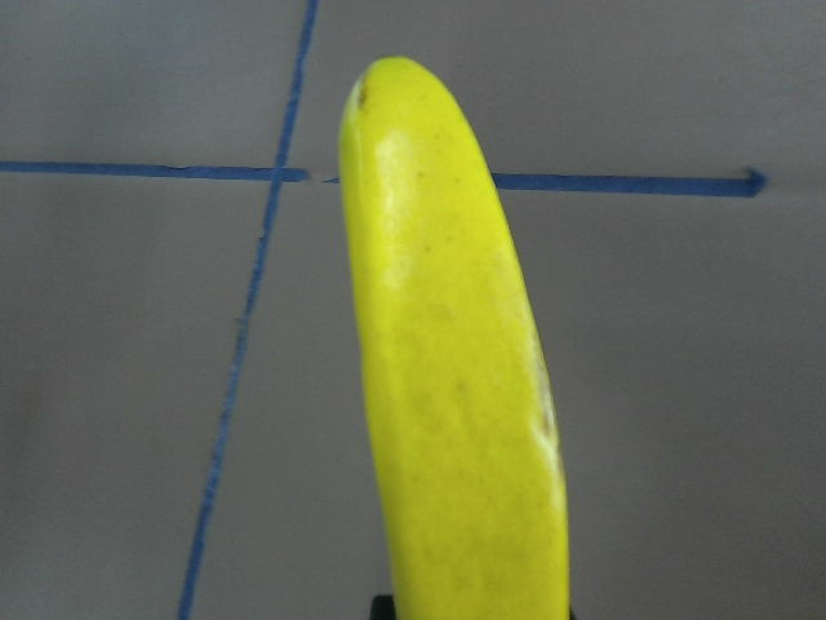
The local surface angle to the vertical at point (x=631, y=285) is 90°.
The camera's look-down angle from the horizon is 65°.
